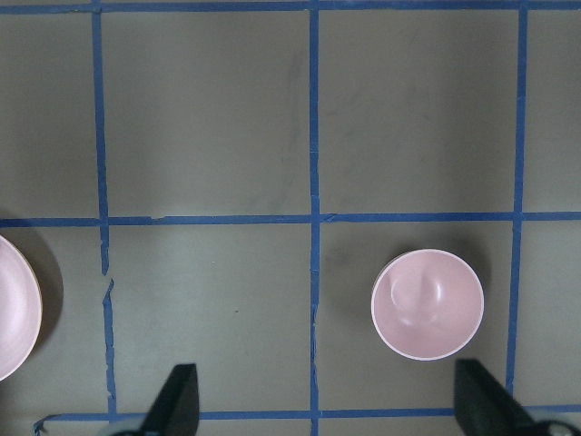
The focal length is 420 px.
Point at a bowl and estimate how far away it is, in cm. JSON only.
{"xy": [428, 297], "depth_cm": 49.2}
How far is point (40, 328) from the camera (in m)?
0.490
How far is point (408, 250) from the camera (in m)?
0.492
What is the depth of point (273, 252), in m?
0.488
